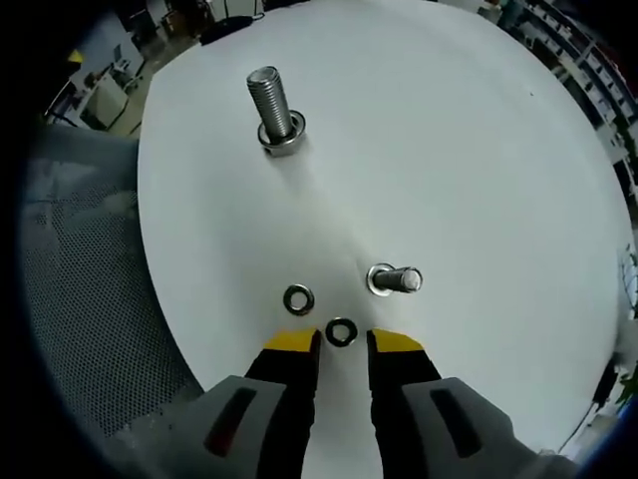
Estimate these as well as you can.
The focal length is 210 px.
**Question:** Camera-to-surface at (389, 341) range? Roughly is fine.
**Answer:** about 90 millimeters

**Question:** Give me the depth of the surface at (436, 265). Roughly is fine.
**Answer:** about 132 millimeters

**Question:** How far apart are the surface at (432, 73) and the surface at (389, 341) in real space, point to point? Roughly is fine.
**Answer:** about 277 millimeters

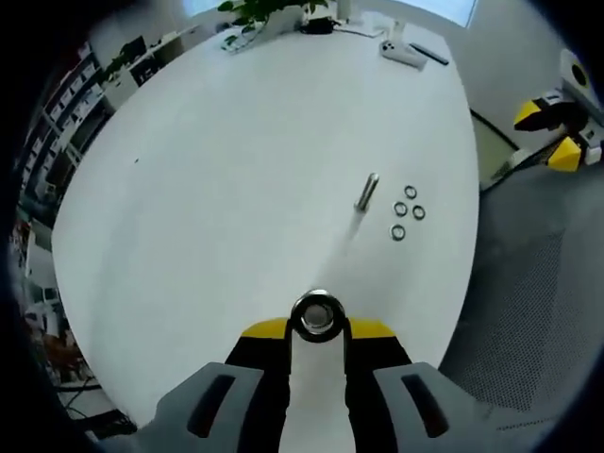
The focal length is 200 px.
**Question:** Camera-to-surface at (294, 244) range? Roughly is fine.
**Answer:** about 211 millimeters

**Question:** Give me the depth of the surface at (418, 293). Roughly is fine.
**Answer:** about 191 millimeters

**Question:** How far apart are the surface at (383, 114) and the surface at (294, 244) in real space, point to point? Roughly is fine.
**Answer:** about 257 millimeters

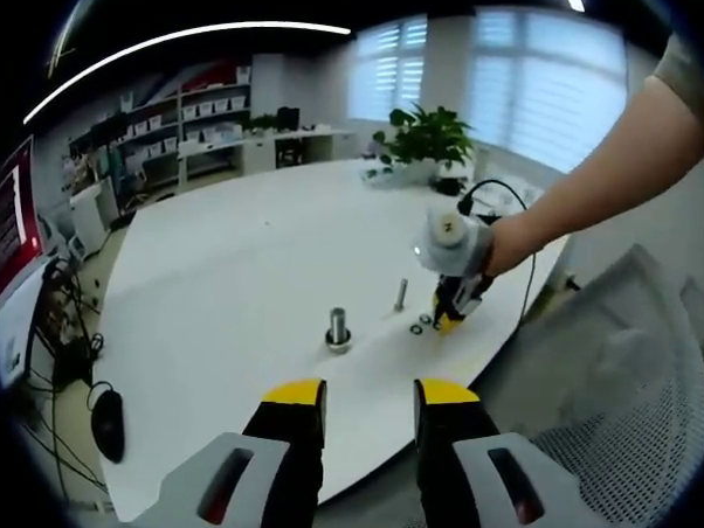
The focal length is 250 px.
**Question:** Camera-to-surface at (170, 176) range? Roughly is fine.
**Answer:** about 3915 millimeters

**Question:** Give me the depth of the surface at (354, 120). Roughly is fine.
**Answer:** about 3799 millimeters

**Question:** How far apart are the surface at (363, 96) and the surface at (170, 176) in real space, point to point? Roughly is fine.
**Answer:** about 4106 millimeters

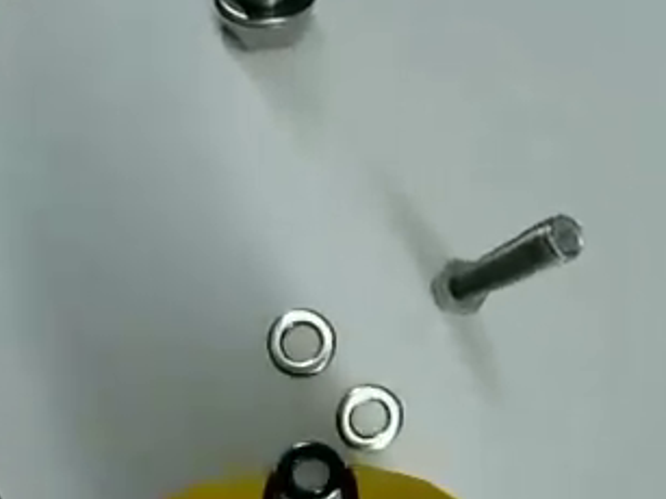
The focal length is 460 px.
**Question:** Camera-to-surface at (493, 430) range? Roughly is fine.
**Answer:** about 129 millimeters

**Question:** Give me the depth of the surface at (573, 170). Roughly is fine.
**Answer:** about 157 millimeters

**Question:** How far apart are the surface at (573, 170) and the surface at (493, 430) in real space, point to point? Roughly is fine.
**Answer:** about 100 millimeters

